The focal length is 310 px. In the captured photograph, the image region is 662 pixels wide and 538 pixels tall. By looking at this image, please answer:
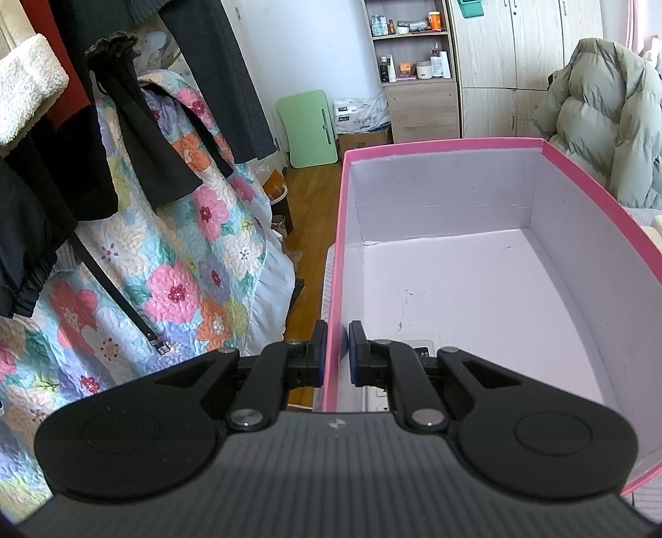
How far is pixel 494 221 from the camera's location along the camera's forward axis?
30.0 centimetres

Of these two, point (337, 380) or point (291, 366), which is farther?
point (337, 380)

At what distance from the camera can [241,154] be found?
32.56 inches

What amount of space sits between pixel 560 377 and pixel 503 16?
193.3 centimetres

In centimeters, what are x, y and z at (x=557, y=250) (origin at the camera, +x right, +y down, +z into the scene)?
(21.9, -0.5, 24.4)

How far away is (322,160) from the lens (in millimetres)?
2325

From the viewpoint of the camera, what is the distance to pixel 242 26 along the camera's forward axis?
165.0 cm

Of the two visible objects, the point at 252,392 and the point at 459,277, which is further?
the point at 459,277

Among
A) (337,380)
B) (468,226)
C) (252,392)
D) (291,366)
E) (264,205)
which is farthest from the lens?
(264,205)

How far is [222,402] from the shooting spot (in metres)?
0.072

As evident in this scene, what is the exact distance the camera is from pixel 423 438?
0.173 feet

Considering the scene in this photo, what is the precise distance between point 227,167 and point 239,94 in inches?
11.37

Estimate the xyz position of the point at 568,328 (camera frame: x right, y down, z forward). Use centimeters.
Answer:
(19.8, 6.1, 19.9)

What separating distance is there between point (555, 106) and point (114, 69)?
148.4 centimetres

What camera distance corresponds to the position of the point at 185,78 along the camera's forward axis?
27.92 inches

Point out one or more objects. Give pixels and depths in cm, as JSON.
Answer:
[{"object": "floral quilt", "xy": [166, 269], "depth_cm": 60.6}, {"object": "pink box", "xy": [455, 298], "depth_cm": 25.5}]

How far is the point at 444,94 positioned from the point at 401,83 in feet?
0.883

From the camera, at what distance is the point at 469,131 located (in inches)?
67.05
